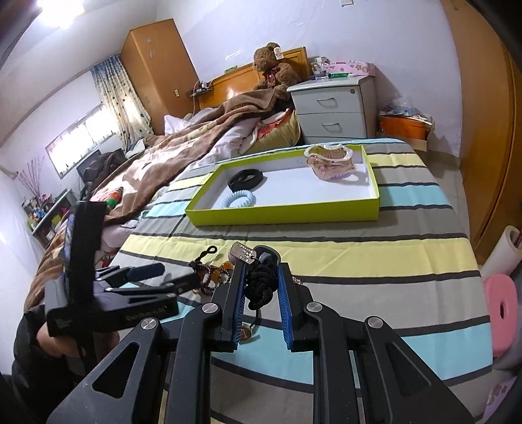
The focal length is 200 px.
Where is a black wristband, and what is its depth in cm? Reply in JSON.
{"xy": [251, 181], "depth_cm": 33.8}
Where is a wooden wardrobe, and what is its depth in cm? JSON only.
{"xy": [158, 65], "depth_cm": 152.1}
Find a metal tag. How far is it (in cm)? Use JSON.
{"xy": [240, 250], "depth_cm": 12.3}
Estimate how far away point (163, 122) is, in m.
2.044
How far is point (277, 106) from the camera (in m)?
1.087
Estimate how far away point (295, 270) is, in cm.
20.1
